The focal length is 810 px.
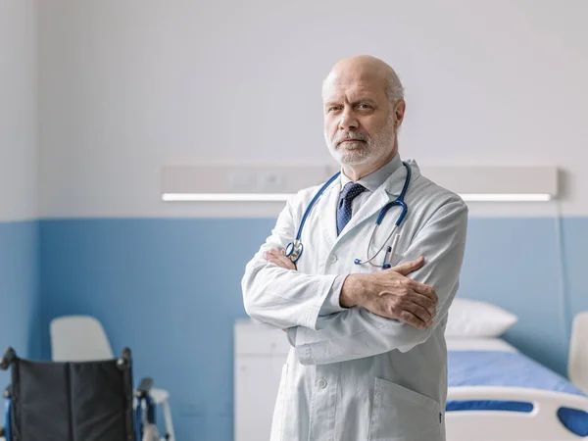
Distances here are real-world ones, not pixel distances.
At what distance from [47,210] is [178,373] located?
42.7 inches

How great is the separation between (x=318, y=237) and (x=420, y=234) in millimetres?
286

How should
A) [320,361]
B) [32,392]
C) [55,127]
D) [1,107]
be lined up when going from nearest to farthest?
[320,361], [32,392], [1,107], [55,127]

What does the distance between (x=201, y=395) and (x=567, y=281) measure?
2.05 metres

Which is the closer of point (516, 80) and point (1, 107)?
point (1, 107)

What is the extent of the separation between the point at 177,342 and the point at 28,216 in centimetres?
99

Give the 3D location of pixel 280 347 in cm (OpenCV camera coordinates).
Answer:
(-6, 60, 383)

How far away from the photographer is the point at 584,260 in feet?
14.2

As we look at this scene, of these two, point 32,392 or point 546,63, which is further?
point 546,63

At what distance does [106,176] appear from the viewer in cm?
414

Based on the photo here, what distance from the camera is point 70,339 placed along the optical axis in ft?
13.3

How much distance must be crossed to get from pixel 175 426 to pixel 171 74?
182 cm

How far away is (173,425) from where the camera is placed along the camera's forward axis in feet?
13.8

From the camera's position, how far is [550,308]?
4.34 meters

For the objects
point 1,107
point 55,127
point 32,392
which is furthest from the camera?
point 55,127

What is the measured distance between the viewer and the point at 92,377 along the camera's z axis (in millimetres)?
2859

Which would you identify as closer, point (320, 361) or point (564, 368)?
point (320, 361)

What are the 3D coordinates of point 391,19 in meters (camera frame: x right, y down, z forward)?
(0.51, -1.06, 4.24)

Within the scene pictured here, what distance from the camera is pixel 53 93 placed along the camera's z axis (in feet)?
13.5

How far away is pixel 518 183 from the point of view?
422cm

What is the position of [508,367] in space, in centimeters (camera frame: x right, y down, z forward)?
(88, 61, 333)

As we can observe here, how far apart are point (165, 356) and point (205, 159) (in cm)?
105

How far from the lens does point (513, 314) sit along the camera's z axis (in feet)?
14.2
